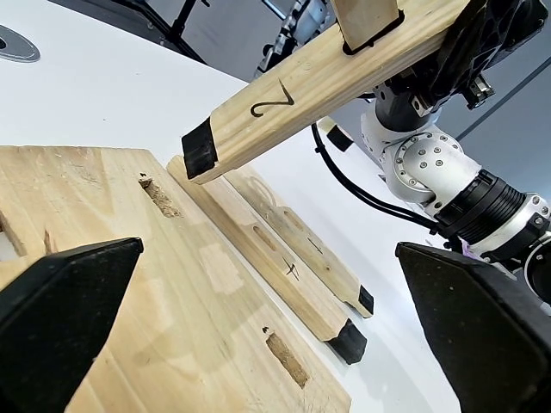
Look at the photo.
Depth difference? the spot at (428, 138) vs. the spot at (219, 119). I need it in cm. Format: JSON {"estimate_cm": 6.0}
The small round grey disc at (9, 43) is how far from the camera (cm)? Format: JSON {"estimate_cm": 23.0}
distance the small round grey disc at (9, 43) and the spot at (475, 267)
I need it in cm. Format: JSON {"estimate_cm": 38.0}
What's the z-distance of the spot at (475, 267) from the camera (cm)? Format: JSON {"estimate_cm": 6.4}
From where the camera sits, does the spot at (236, 293) lie nearer than the spot at (325, 313)? Format: JSON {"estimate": true}
hey which is further back, the spot at (373, 106) or the spot at (38, 131)
Format: JSON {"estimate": "spot at (373, 106)"}
The spot at (38, 131) to the spot at (373, 106), how far (cm)? Format: JSON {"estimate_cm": 27.7}
